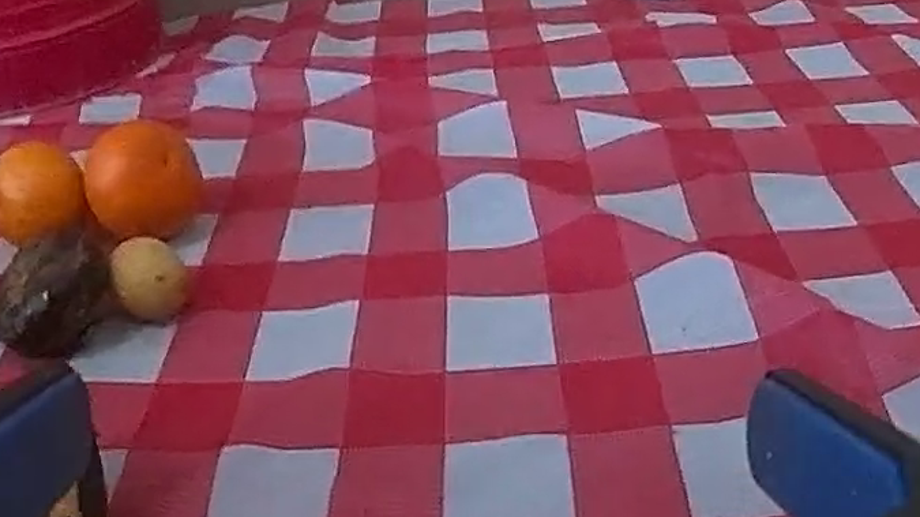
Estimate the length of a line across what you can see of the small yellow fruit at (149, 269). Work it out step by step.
Actual size: about 2.3 cm
Edges: (149, 236), (149, 321)
Size in the image = 321 - 236 = 85 px
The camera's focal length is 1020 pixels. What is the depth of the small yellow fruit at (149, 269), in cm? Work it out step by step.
Distance = focal length * actual size / size in the image = 1020 * 2.3 / 85 = 27.6 cm
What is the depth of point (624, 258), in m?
0.281
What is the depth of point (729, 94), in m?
0.380
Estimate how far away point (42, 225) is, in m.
0.304
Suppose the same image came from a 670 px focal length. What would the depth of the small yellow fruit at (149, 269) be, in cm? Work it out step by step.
Distance = focal length * actual size / size in the image = 670 * 2.3 / 85 = 18.1 cm
